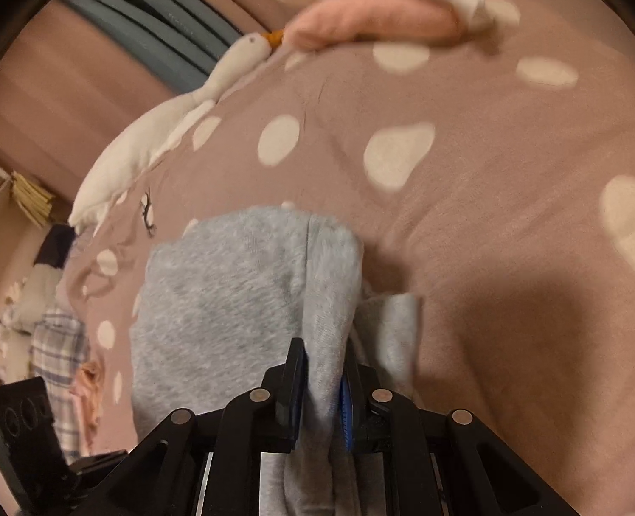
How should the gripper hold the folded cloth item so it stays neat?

Pinch the fold firmly, lift slowly

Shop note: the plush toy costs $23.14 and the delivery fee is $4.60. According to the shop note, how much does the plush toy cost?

The plush toy costs $23.14.

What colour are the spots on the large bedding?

The spots are cream-white.

distance camera the surface at 285,332

Roughly 121 mm

Please compare the spot @ 224,307 and the surface at 119,353 and say which is nearer to the camera.

The spot @ 224,307

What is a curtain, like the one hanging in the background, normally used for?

It is normally used to block light or give privacy.

For the surface at 389,256 and the surface at 157,442, how much farther from the camera is the first?

Roughly 96 mm

